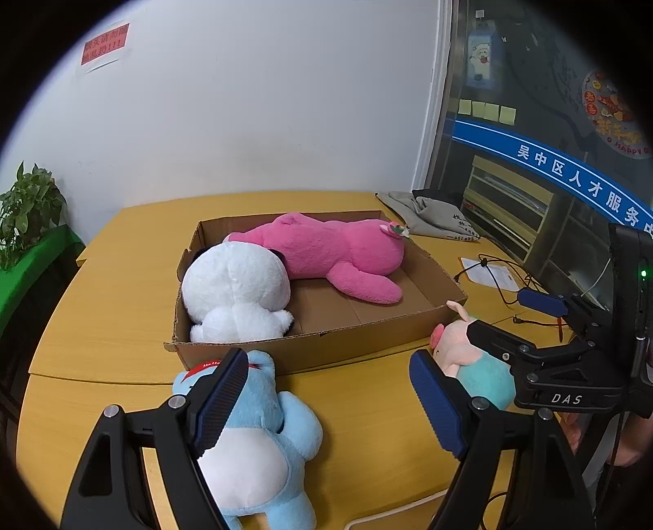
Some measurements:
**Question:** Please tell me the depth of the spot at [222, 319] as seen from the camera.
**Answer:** Approx. 11.5 in

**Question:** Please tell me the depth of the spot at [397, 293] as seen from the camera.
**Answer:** Approx. 17.8 in

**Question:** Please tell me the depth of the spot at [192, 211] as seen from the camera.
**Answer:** Approx. 28.3 in

